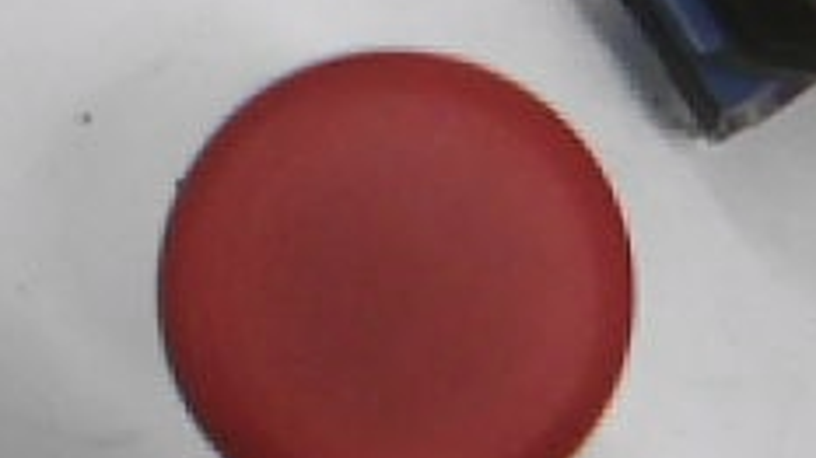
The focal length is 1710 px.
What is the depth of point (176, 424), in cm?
20.7
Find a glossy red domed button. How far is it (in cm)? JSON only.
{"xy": [393, 242], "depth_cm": 13.5}
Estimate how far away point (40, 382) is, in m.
0.204
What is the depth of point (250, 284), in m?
0.134
